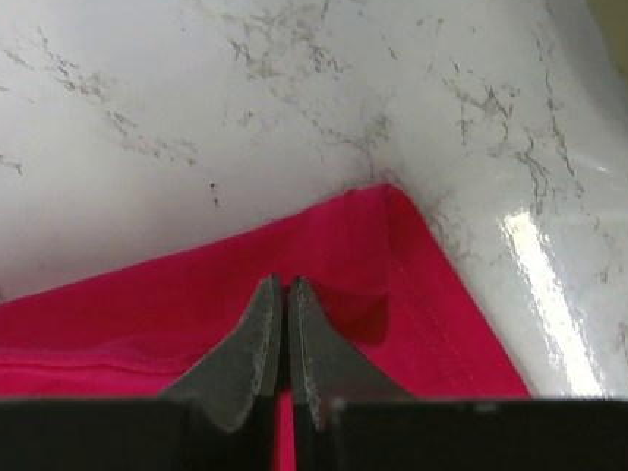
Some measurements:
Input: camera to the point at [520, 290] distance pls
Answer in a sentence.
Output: It's roughly 7.5 in from the lens.
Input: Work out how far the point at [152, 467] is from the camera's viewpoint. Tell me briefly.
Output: Roughly 1.3 in.
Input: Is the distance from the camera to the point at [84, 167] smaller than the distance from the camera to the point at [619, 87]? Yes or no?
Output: no
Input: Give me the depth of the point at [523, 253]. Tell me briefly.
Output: Around 7.5 in.
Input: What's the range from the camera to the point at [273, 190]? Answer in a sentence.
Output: It's 8.0 in away.
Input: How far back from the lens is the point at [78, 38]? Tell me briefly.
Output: Depth: 8.3 in.
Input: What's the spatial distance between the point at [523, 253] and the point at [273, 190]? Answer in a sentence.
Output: That's roughly 3.4 in.
